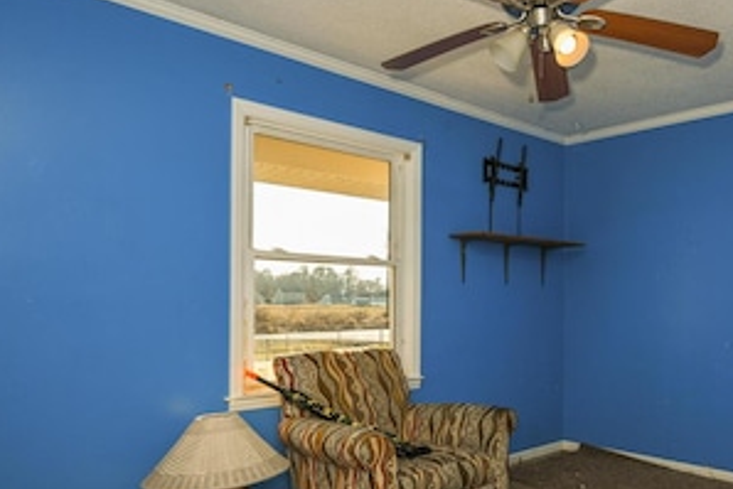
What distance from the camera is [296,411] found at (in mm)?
3048

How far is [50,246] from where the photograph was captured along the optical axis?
285cm

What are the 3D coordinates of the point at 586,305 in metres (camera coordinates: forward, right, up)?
(4.48, 1.71, -0.47)

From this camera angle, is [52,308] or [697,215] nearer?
[52,308]

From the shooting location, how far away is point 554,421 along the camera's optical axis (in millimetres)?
4505

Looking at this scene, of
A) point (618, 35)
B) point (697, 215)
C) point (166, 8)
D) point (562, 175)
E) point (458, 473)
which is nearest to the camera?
point (618, 35)

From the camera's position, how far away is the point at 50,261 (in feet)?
9.32

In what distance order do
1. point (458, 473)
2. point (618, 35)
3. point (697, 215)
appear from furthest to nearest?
point (697, 215) → point (458, 473) → point (618, 35)

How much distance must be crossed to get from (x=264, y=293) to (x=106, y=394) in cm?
86

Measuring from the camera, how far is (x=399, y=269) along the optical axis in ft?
12.8

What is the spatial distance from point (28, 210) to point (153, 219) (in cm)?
44

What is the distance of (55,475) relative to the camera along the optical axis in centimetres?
278

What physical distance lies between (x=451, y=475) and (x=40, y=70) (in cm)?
232

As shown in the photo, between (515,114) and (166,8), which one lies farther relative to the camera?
(515,114)

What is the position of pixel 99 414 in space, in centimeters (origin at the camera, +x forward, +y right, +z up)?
(289, -105, -72)

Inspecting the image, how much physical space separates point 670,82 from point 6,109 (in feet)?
10.4

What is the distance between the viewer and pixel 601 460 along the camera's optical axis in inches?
160

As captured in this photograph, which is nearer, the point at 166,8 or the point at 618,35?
the point at 618,35

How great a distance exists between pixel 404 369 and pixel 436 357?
264 mm

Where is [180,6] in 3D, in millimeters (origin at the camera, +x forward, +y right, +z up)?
(3171, -760, 1052)

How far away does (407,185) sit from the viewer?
392cm

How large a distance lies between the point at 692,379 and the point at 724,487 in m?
0.73

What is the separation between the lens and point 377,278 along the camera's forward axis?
3872 mm
